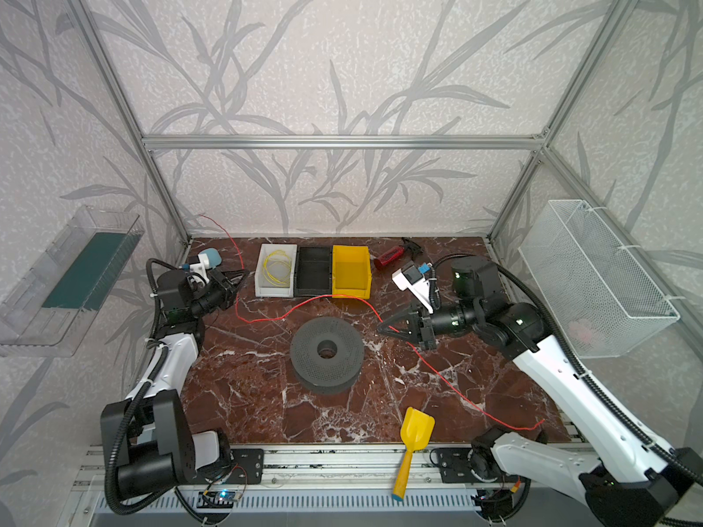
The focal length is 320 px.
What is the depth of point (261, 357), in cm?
93.0
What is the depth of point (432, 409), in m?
0.84
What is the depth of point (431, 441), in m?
0.79
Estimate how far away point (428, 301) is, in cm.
56.4
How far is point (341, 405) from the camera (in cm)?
84.6
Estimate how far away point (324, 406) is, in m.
0.84
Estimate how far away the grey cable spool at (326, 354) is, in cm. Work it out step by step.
True size ≈ 21.0 cm
Edge pixels: (299, 326), (354, 381)
Size in the image = √((354 − 299)² + (381 − 326)²) = 78 px
Distance = focal length × true size ÷ size in the image = 320 × 21.0 ÷ 78 = 86.2 cm
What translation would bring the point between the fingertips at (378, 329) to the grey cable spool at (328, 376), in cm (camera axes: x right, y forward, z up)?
-9.2, 20.2, -16.1
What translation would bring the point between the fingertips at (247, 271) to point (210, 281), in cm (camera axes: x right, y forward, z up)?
-6.6, -7.6, -2.2
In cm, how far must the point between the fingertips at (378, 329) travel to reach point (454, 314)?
14.2
